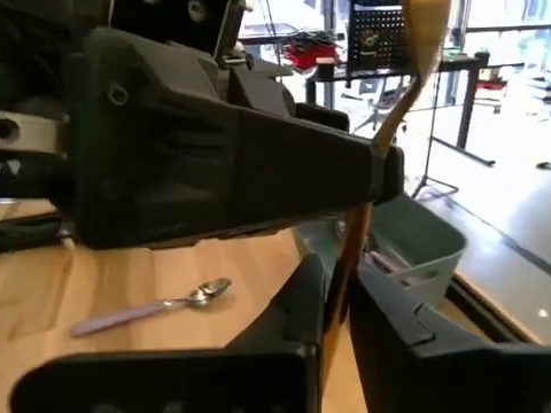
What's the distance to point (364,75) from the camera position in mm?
Close to 2259 millimetres.
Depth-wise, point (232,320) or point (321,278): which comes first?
Point (321,278).
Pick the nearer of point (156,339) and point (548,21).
Point (156,339) is in front.
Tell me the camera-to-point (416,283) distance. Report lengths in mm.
Close to 343 millimetres.
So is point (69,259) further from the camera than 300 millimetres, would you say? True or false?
true
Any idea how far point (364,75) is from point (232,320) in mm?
~2167 millimetres
